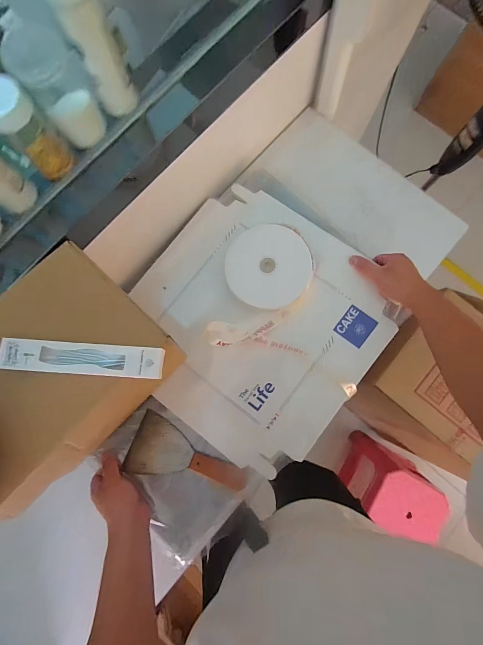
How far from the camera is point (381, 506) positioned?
993 mm

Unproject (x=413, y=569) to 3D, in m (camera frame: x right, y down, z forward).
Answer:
(0.177, 0.256, 0.301)

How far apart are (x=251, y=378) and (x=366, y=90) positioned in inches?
34.97

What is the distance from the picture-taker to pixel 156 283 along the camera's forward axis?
0.527 metres

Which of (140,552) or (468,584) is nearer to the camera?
(468,584)

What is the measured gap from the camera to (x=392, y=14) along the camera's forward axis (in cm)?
63.5

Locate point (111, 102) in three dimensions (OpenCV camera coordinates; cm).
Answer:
(-15.0, -25.3, 33.8)

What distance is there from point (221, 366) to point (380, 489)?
0.893m

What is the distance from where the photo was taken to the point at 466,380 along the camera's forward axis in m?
0.359

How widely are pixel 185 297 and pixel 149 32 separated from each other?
1.491 feet

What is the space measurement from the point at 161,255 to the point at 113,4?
0.382 m

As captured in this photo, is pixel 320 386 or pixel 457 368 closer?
pixel 457 368

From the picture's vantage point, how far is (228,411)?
47.8 centimetres

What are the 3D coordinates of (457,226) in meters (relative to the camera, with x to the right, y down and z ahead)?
(0.389, -0.171, 0.525)

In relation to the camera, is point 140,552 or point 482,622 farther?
point 140,552

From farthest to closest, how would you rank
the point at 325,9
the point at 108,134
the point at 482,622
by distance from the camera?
1. the point at 325,9
2. the point at 108,134
3. the point at 482,622

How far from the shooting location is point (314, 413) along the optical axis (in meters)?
0.466

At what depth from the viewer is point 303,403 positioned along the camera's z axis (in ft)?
1.545

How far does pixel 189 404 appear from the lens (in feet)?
1.563

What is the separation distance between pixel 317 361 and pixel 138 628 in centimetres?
40.3

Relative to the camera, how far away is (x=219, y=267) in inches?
20.17

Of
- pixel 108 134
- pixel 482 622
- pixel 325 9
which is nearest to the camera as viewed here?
pixel 482 622

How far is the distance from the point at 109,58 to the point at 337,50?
0.359 m
